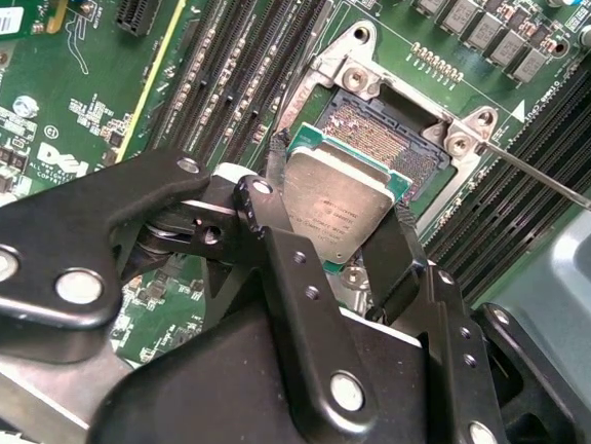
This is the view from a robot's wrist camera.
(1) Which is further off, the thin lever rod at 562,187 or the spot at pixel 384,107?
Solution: the spot at pixel 384,107
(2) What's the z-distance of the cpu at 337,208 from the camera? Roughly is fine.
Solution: about 0.14 m
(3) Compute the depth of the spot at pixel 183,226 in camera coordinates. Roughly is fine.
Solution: about 0.11 m
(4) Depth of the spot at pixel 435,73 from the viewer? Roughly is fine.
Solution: about 0.14 m
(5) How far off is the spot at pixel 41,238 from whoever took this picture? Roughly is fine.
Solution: about 0.07 m
